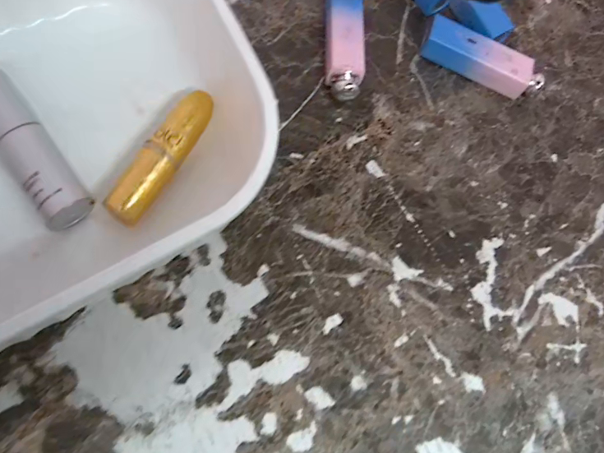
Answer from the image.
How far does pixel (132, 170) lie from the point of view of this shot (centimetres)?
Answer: Pixel (132, 170) sits about 27.4 centimetres away.
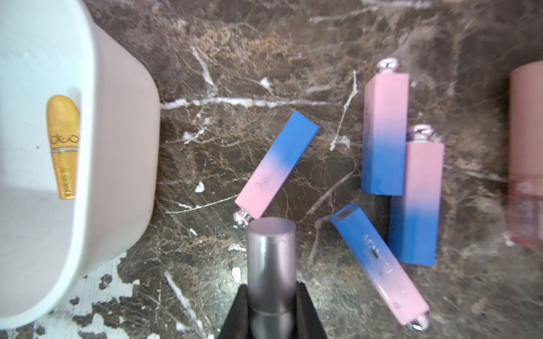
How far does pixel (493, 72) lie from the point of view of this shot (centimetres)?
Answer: Pixel (493, 72) sits about 12.7 centimetres away.
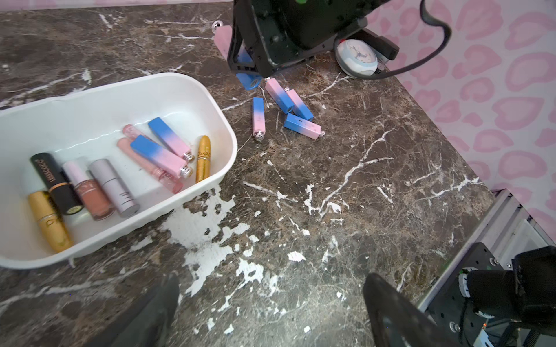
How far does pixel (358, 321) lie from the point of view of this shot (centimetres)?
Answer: Pixel (358, 321) sits about 27.5 centimetres away.
